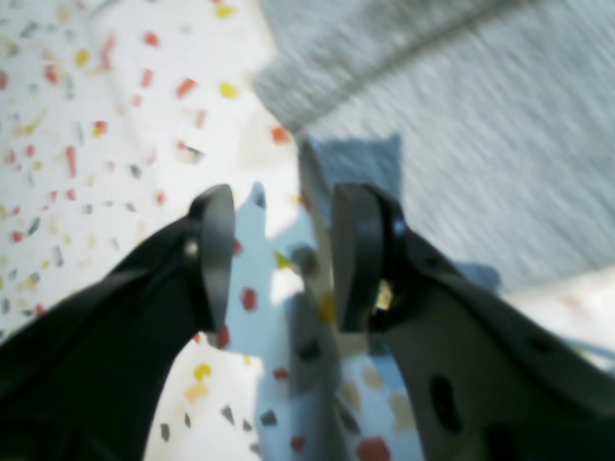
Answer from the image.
What's the camera's distance to the spot at (216, 60)? Use m.
0.159

What's the camera's distance to the spot at (143, 171)? Use m.
0.185

What's the camera's distance to the spot at (523, 56)? Use m.
0.106

What's the camera's distance to the spot at (382, 59)? Use m.
0.125

What's the camera's distance to the spot at (390, 394)? Use m.
0.132

What's the camera's distance to the spot at (147, 75)? Use m.
0.180

